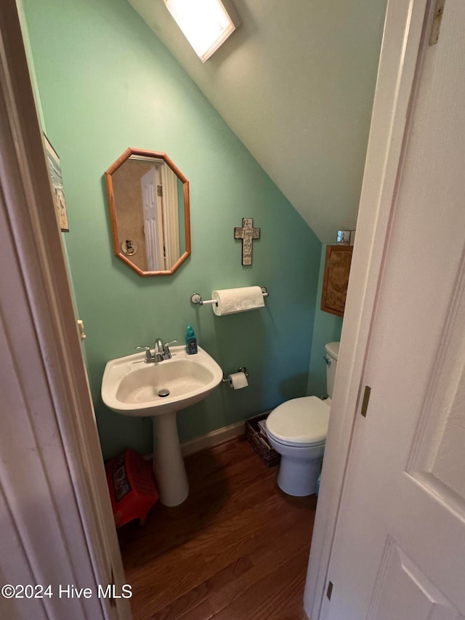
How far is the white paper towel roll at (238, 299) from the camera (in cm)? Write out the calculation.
Edges: (212, 304), (264, 298)
True size: about 30.8 cm
Apparent size = sqrt((264 - 212)^2 + (304 - 298)^2) = 52 px
Focal length: about 260 px
Depth = focal length * true size / apparent size = 260 * 30.8 / 52 = 154.0 cm
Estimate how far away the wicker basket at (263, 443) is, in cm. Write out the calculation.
Edges: (257, 415), (270, 467)
True size: about 36.6 cm
Apparent size = sqrt((270 - 257)^2 + (467 - 415)^2) = 54 px
Depth = focal length * true size / apparent size = 260 * 36.6 / 54 = 176.2 cm
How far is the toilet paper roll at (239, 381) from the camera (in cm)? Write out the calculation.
Edges: (228, 383), (247, 378)
True size: about 12.7 cm
Apparent size = sqrt((247 - 228)^2 + (383 - 378)^2) = 20 px
Depth = focal length * true size / apparent size = 260 * 12.7 / 20 = 165.1 cm
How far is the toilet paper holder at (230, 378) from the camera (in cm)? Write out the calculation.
Edges: (222, 378), (248, 378)
True size: about 17.8 cm
Apparent size = 248 - 222 = 26 px
Depth = focal length * true size / apparent size = 260 * 17.8 / 26 = 178.0 cm
